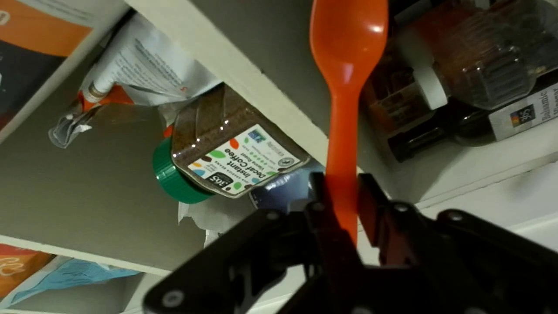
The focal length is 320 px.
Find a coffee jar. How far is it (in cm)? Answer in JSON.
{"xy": [236, 152], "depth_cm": 23.4}
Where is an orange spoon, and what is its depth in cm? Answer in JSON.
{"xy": [348, 39], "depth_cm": 16.3}
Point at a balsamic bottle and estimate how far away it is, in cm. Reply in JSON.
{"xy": [470, 124], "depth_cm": 31.3}
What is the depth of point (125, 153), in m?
0.417
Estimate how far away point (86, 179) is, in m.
0.364
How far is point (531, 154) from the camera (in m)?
0.295
